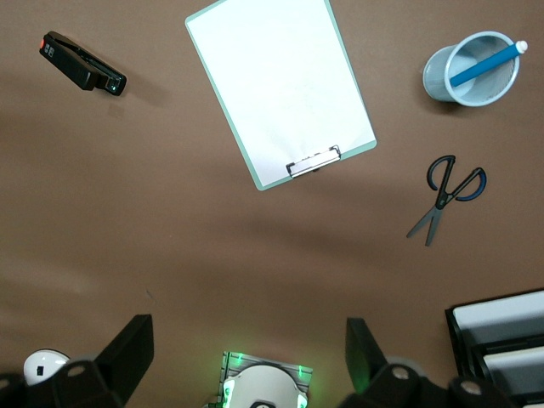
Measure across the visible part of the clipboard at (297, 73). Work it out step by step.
Actual size ≈ 22.2 cm
Edges: (220, 103), (347, 54)
Apparent size = √((347 - 220)² + (103 - 54)²) = 136 px
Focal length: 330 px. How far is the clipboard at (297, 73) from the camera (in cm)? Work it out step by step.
Distance = focal length · actual size / apparent size = 330 · 22.2 / 136 = 53.9 cm
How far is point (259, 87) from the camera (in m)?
0.548
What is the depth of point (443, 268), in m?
0.600
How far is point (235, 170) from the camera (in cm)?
59.4
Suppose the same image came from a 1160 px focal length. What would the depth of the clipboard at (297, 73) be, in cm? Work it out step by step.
Distance = focal length · actual size / apparent size = 1160 · 22.2 / 136 = 189.4 cm
